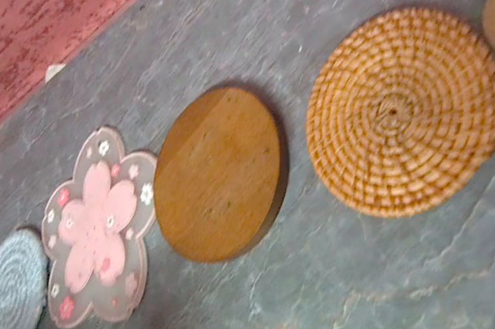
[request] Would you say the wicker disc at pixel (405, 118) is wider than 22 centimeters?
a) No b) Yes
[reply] a)
